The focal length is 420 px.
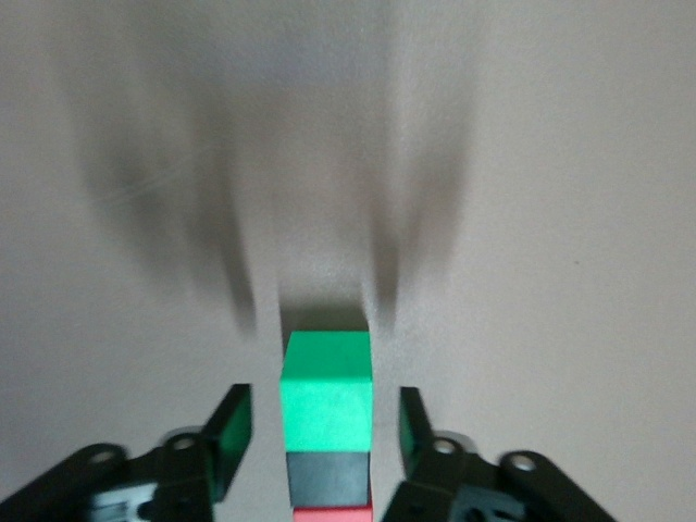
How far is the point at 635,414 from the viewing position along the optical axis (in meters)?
0.205

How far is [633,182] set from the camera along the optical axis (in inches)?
6.50

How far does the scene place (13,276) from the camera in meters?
0.173

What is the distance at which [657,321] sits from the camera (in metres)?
0.187

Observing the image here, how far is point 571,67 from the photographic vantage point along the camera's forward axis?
15.0 centimetres

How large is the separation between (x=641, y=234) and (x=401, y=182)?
0.337 feet

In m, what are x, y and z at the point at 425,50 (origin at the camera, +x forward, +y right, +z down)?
(0.147, 0.026, -0.076)

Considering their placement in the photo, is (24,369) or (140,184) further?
(24,369)

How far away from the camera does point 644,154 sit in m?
0.161

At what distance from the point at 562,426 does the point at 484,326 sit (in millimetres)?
72

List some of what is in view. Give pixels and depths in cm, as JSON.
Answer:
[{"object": "green cube", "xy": [325, 389], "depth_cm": 14.5}, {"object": "black cube", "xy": [325, 479], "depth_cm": 15.7}]

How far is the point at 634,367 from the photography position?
0.641 feet

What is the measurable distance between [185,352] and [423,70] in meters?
0.155

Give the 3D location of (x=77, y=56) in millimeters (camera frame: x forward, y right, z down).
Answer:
(145, -95, -73)

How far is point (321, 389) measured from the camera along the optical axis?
144 millimetres

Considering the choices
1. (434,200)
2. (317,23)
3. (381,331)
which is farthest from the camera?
(381,331)

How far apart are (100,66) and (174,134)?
0.104 feet

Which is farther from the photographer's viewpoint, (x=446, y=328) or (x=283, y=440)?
(x=283, y=440)
